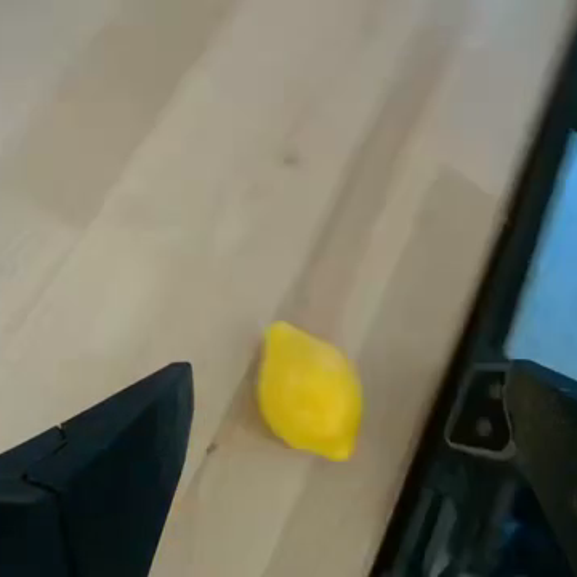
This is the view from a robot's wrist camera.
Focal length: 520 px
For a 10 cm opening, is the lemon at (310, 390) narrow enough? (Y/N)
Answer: Y
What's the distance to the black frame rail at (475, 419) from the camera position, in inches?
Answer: Around 9.7 in
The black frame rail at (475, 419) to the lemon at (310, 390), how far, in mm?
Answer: Around 89 mm
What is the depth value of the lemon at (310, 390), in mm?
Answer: Around 214 mm
